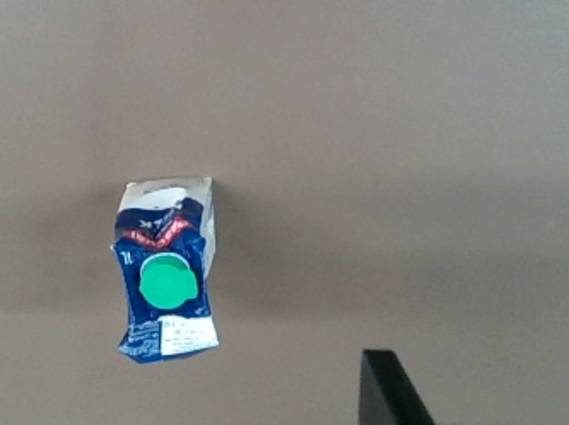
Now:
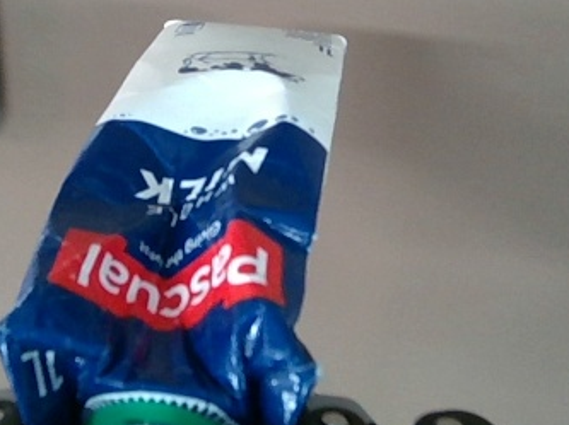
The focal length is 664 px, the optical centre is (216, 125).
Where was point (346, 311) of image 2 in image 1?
out of view
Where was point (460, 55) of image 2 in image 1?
[98, 215]
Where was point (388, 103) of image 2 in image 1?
[55, 253]
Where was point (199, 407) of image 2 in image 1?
moved
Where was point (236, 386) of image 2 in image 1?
moved
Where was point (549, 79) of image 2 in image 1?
hidden
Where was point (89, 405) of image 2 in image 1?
on the gripper
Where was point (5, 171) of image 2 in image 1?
out of view
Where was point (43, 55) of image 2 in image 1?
out of view
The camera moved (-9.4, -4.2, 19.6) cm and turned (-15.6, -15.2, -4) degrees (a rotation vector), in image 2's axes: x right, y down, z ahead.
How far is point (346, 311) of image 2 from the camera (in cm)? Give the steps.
Same point in image 1: out of view, so can't triangulate
Depth by eye ≈ 48.9 cm
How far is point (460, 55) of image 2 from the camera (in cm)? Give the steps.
Same point in image 1: (98, 215)
Lens distortion: small
With the camera's turn undone = (98, 215) rotated by (15.6, 15.2, 4) degrees = (277, 30)
Shift in x = 277 − 460 = -183 px
Pixels from centre = 277 − 216 = 61 px
Depth = (focal length × move right − pixels from centre × move ahead) ÷ shift = (664 × (-9.4) − 61 × 19.6) ÷ (-183) = (-6241.6 − 1195.6) ÷ (-183) = -7437.2 ÷ (-183) = 40.6 cm
